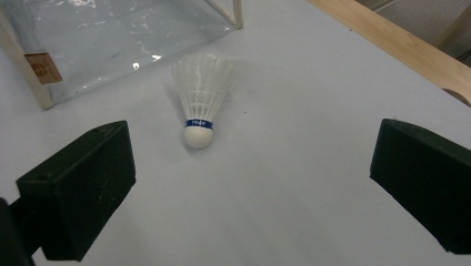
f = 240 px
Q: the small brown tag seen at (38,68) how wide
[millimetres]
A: about 19 mm
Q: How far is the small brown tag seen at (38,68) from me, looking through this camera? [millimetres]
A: about 215 mm
